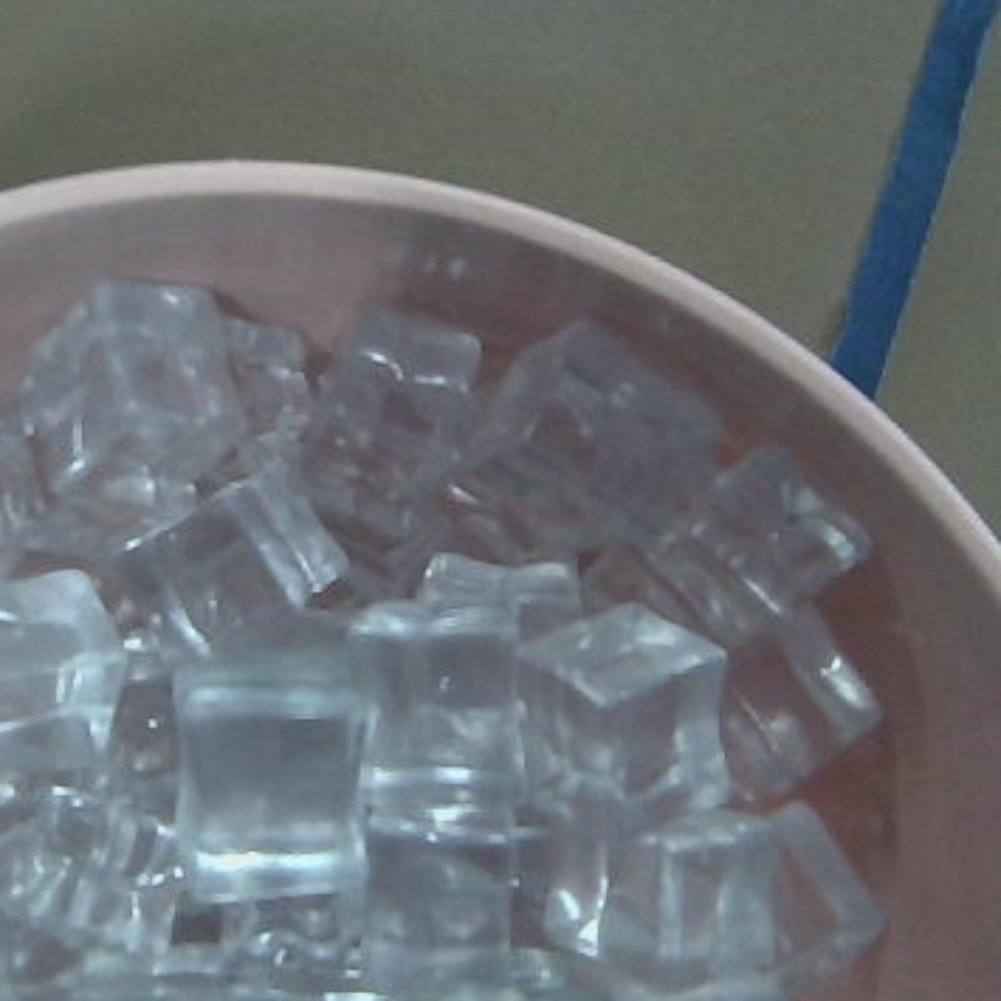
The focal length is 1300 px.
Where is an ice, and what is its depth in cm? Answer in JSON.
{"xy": [269, 720], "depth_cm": 16.2}
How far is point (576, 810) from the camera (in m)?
0.180
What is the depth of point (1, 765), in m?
0.186
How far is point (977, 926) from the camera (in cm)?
16.9
